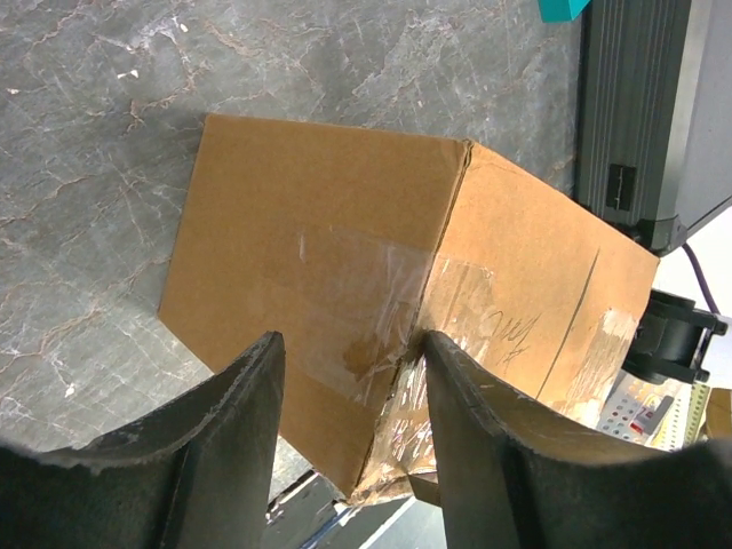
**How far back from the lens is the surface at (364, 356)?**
The depth at the surface at (364, 356) is 14.9 cm.

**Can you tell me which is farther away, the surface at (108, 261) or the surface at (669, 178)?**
Of the pair the surface at (108, 261) and the surface at (669, 178), the one farther out is the surface at (669, 178).

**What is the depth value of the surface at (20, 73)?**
The range from the camera to the surface at (20, 73) is 18.9 cm.

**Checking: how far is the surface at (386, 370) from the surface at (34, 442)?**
The surface at (34, 442) lies at a distance from the surface at (386, 370) of about 19.4 cm.

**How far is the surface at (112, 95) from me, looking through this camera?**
From the lens, the surface at (112, 95) is about 21.2 cm away.

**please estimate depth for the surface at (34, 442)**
The image puts the surface at (34, 442) at a depth of 23.1 cm.

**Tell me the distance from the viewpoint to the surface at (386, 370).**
The estimated depth of the surface at (386, 370) from the camera is 14.2 cm.

